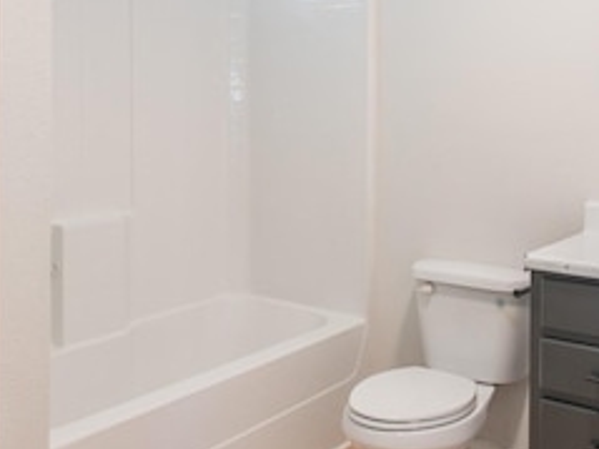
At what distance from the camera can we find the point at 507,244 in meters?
2.58

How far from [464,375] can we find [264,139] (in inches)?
54.3

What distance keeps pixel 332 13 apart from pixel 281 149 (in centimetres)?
66

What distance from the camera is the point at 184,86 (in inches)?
121

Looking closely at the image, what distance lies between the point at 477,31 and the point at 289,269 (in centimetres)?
136

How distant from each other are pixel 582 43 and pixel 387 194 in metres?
0.99

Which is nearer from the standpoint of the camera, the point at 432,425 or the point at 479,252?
the point at 432,425

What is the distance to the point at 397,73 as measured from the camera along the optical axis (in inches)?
109

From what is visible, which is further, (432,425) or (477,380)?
(477,380)

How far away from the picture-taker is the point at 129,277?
9.60 ft

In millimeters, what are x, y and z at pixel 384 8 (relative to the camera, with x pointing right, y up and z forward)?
(359, 902, 2762)

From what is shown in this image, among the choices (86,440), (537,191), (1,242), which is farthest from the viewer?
(537,191)

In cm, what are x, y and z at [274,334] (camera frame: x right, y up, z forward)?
(-10, -46, 321)

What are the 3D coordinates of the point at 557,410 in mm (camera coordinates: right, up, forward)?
(737, -510, 2020)

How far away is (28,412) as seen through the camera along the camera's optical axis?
1746mm

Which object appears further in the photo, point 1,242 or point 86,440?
point 86,440

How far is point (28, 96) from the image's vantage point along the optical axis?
1623 mm

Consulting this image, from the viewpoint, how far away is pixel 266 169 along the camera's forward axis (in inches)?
128

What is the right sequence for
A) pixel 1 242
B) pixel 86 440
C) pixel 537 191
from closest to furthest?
1. pixel 1 242
2. pixel 86 440
3. pixel 537 191

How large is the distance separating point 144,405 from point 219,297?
3.77ft

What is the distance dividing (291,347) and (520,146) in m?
1.13

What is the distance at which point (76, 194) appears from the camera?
2.74m

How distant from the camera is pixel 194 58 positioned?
3091 mm
